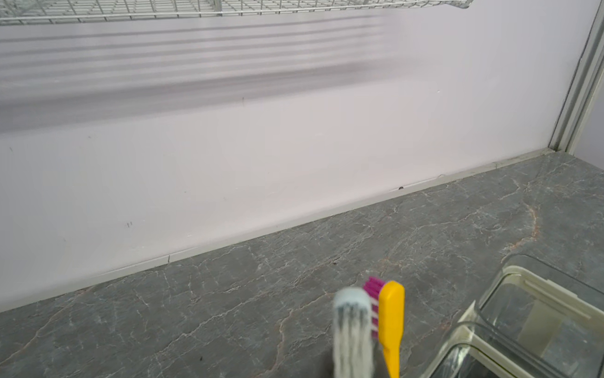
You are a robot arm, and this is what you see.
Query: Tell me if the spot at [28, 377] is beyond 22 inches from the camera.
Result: no
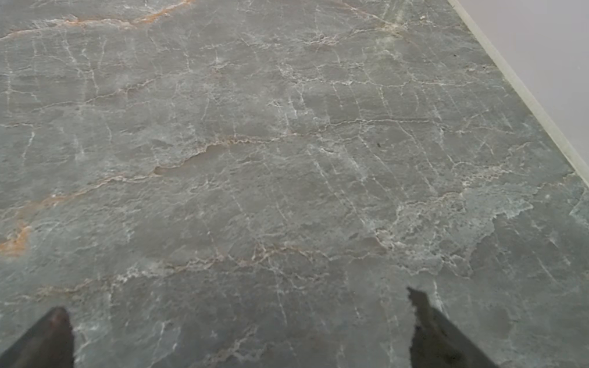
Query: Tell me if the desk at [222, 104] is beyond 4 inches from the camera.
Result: yes
